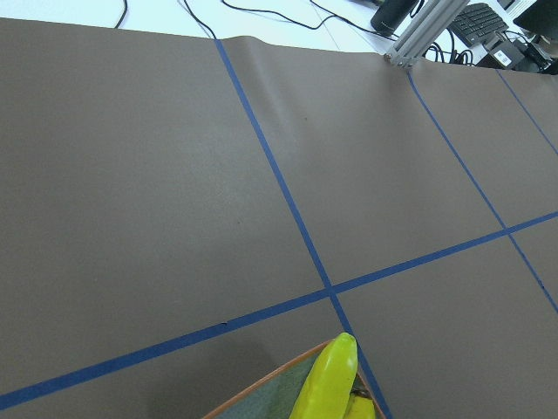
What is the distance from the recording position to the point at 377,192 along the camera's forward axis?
0.58 meters

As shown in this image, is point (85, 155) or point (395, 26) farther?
point (395, 26)

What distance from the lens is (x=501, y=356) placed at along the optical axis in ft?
1.75

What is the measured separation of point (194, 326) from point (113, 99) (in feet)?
0.89

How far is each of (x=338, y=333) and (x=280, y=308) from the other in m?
0.07

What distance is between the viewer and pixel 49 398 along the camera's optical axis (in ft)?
0.98

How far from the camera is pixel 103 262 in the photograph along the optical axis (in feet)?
1.20

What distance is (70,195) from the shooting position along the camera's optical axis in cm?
38.3

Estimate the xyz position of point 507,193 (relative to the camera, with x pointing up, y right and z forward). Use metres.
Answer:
(0.033, 0.424, 0.749)

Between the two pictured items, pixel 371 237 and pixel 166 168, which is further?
pixel 371 237

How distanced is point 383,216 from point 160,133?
0.31m

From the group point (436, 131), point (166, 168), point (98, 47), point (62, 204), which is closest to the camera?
point (62, 204)

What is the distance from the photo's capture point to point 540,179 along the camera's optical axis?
0.84 metres

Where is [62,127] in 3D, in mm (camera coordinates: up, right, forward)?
(86, -222, 414)

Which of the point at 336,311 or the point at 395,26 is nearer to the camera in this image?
the point at 336,311

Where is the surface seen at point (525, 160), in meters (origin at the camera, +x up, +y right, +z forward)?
(0.108, 0.520, 0.853)

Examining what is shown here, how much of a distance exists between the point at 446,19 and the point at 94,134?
2.063 ft

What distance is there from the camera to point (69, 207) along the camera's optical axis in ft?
1.24

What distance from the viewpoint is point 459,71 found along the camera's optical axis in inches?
36.39

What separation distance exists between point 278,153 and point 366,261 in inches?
7.09

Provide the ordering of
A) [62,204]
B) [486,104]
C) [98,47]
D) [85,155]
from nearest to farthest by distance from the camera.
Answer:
[62,204] < [85,155] < [98,47] < [486,104]

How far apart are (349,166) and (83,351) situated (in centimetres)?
40.8

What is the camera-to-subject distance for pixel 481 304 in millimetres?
566
